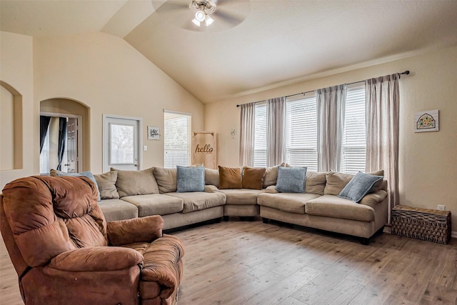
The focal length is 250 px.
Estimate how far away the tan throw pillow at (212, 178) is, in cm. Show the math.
Edges: (216, 169), (216, 187)
Actual size ≈ 34.4 cm
Apparent size = 187 - 169 = 18 px
Depth = focal length * actual size / apparent size = 250 * 34.4 / 18 = 477.8 cm
